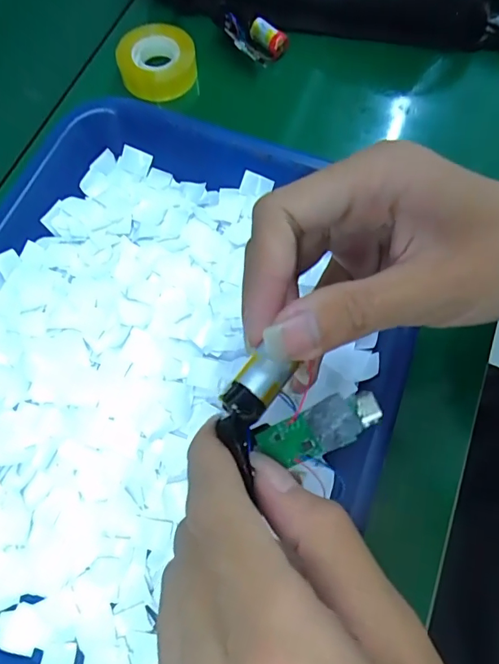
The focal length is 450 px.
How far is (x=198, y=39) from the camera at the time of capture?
13.80 inches

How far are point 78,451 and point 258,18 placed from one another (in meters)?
0.333

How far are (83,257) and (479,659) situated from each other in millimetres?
319

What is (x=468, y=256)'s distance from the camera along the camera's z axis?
0.483 feet

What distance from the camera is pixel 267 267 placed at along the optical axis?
0.150 meters

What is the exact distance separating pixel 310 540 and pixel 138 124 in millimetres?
272

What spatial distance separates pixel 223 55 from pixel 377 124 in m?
0.130

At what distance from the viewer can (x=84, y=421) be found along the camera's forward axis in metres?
0.237

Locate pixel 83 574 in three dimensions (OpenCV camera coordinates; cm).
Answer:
(-8.2, 12.0, 22.3)

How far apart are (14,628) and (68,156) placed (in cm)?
26.6

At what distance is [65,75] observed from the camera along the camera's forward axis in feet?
1.285

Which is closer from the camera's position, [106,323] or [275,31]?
[106,323]

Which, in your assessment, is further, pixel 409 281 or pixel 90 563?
pixel 90 563

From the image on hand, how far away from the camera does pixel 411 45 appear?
0.365 meters

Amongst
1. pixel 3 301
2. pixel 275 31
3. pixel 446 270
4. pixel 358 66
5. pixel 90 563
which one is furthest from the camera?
pixel 358 66

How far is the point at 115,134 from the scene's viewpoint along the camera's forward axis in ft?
0.983

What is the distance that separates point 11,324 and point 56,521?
0.108 m

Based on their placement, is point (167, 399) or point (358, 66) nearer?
point (167, 399)

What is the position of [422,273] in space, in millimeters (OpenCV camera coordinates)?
(57, -19, 148)

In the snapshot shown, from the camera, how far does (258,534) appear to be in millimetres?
115

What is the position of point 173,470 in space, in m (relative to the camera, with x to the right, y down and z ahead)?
(-0.040, 0.072, 0.235)

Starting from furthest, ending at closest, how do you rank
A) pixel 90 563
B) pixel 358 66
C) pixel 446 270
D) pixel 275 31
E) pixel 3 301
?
pixel 358 66, pixel 275 31, pixel 3 301, pixel 90 563, pixel 446 270

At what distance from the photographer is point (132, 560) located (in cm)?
22.8
